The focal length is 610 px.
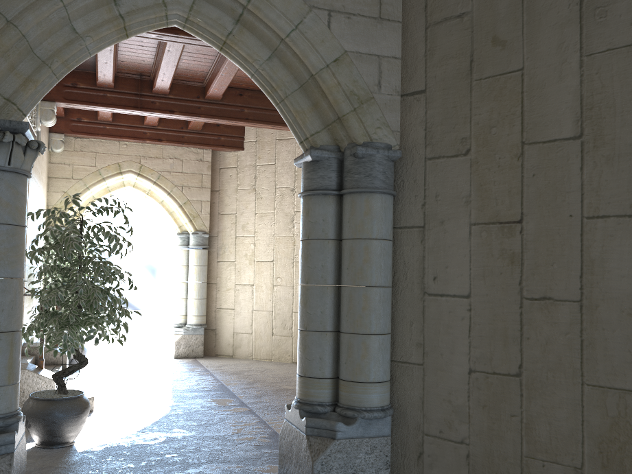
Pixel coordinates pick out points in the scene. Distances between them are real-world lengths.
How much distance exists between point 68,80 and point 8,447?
499 cm

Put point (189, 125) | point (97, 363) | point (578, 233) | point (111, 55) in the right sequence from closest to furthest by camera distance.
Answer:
point (578, 233) < point (111, 55) < point (97, 363) < point (189, 125)

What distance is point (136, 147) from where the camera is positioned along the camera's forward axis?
8.30 meters

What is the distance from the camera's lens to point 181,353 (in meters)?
8.28

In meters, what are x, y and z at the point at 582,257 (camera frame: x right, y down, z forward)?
(1.09, 0.09, 2.51)

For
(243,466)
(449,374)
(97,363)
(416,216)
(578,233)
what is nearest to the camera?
(578,233)

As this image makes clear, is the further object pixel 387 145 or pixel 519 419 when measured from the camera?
pixel 387 145

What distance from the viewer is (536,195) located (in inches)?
105

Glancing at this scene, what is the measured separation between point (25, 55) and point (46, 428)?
223 cm

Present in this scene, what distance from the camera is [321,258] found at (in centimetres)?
306

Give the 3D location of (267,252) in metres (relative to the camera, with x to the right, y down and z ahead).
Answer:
(-0.67, 0.21, 8.37)

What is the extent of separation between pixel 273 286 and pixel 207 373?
1.73m

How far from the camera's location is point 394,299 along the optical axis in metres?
3.12

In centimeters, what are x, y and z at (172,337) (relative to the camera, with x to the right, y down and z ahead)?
(-203, 142, 852)

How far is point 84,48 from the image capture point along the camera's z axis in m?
2.80

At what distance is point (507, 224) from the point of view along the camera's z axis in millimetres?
2738

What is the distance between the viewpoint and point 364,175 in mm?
2995

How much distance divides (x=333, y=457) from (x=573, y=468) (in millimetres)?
1039

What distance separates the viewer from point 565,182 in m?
2.58

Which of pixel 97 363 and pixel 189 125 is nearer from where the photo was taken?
pixel 97 363

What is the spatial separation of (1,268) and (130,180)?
6.01 meters

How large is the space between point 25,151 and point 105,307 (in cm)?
145

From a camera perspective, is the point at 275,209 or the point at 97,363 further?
the point at 275,209
